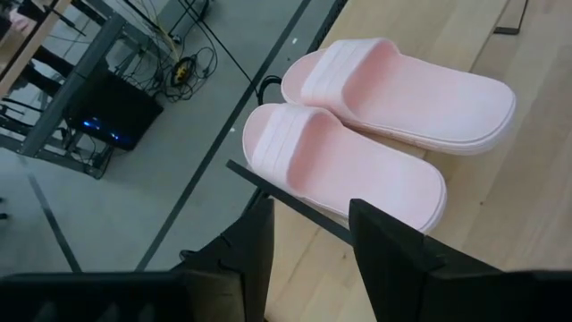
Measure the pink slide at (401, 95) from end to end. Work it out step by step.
Actual size ≈ 23.8 cm
Opposite edges: (301, 58), (503, 133)
Size in the image = √((503 − 301)² + (133 − 58)²) = 215 px
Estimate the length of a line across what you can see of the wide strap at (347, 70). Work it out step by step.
Actual size ≈ 8.4 cm
Opposite edges: (325, 108), (367, 39)
Size in the image = √((367 − 325)² + (108 − 39)²) = 81 px
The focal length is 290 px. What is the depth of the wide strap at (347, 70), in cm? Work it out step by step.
Distance = focal length × actual size ÷ size in the image = 290 × 8.4 ÷ 81 = 30.1 cm
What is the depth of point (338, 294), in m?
0.410
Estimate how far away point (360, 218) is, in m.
0.093
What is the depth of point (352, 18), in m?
0.400
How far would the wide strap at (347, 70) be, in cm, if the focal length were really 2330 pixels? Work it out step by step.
Distance = focal length × actual size ÷ size in the image = 2330 × 8.4 ÷ 81 = 241.6 cm
